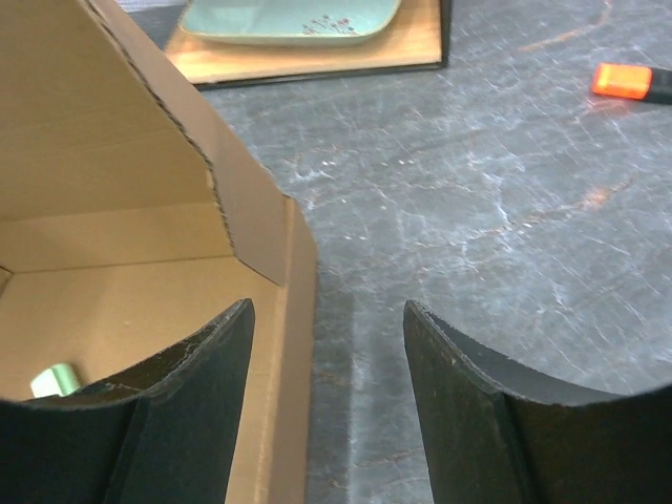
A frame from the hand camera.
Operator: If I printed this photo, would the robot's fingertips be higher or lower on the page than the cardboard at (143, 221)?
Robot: lower
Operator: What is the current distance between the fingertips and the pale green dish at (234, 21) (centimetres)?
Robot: 37.4 cm
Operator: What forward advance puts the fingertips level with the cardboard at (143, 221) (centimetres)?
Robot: 10.0 cm
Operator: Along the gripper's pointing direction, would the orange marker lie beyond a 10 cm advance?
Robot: yes
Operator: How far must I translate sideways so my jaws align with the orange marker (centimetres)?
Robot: 21.5 cm to the right
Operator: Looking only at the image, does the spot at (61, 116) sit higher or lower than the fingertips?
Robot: higher
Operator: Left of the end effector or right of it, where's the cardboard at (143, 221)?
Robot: left
